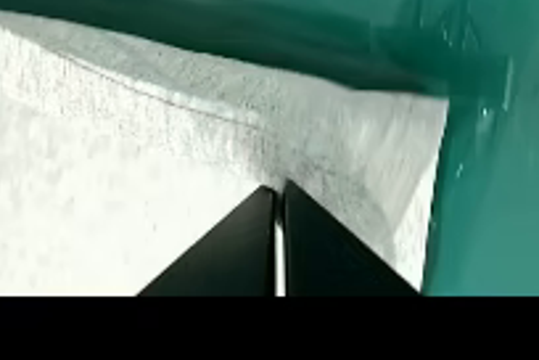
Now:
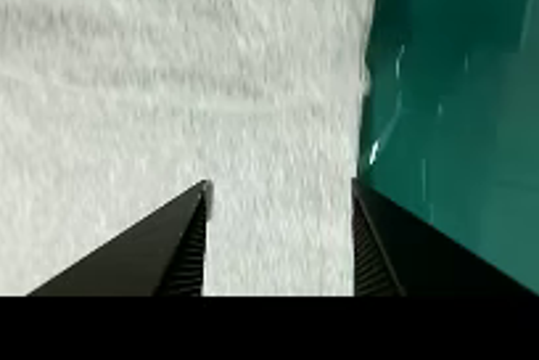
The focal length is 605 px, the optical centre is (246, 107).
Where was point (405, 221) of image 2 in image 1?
on the gripper
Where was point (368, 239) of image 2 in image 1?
on the gripper
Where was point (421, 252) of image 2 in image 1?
on the gripper
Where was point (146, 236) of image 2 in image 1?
on the gripper
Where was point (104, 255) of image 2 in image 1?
on the gripper
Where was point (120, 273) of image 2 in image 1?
on the gripper
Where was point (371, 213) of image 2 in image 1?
on the gripper
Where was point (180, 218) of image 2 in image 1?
on the gripper
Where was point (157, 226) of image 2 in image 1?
on the gripper
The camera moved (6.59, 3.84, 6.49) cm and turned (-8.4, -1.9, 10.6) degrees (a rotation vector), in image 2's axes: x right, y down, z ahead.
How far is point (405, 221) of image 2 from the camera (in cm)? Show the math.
In image 1: it moves with the camera, so can't triangulate
Depth by eye ≈ 14.1 cm
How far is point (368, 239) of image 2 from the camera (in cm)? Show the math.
In image 1: it moves with the camera, so can't triangulate
Depth by eye ≈ 14.8 cm
